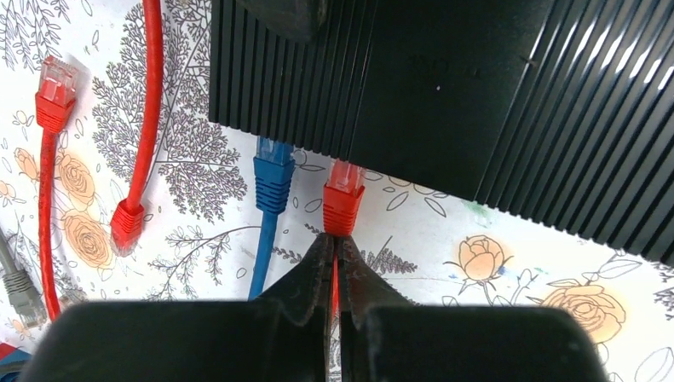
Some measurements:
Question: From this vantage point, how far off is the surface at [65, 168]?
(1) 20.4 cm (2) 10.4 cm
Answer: (1) 20.4 cm

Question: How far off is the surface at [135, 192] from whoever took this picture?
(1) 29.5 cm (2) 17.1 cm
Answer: (2) 17.1 cm

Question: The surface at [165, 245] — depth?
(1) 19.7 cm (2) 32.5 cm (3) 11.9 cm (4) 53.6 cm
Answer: (1) 19.7 cm

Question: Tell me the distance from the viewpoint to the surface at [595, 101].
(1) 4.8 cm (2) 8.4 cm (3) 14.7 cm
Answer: (2) 8.4 cm

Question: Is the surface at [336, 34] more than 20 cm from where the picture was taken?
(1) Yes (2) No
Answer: (2) No

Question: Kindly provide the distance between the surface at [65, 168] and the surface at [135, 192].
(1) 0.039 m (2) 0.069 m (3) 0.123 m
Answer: (2) 0.069 m

